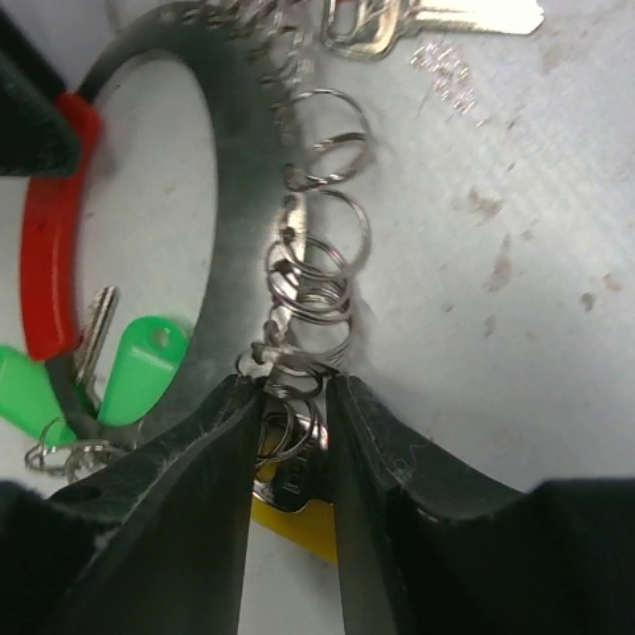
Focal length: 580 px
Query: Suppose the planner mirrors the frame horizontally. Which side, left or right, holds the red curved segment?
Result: Right.
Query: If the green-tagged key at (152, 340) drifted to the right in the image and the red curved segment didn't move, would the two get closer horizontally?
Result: No.
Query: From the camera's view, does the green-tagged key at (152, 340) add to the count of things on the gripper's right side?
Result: No.
